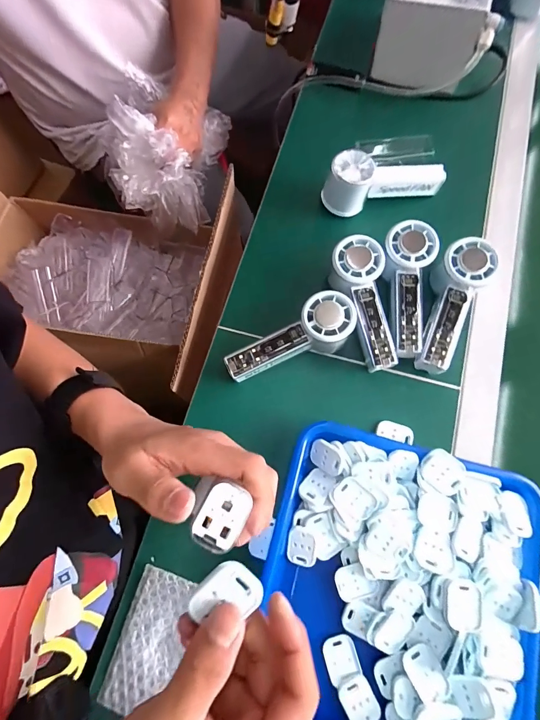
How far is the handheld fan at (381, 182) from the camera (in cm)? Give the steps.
Endpoints: (327, 175), (436, 193)
Physical span ≈ 14.2 cm
Span in the image = √((436 - 327)² + (193 - 175)²) = 110 px
Focal length ≈ 350 px
Distance from the camera = focal length · physical span / span in the image = 350 · 14.2 / 110 = 45.2 cm
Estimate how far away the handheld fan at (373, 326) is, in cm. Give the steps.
Endpoints: (353, 234), (371, 372)
Physical span ≈ 15.9 cm
Span in the image = √((371 - 353)² + (372 - 234)²) = 139 px
Distance from the camera = focal length · physical span / span in the image = 350 · 15.9 / 139 = 40.0 cm
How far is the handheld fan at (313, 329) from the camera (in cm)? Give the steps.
Endpoints: (238, 382), (352, 301)
Physical span ≈ 16.3 cm
Span in the image = √((352 - 238)² + (382 - 301)²) = 140 px
Distance from the camera = focal length · physical span / span in the image = 350 · 16.3 / 140 = 40.8 cm
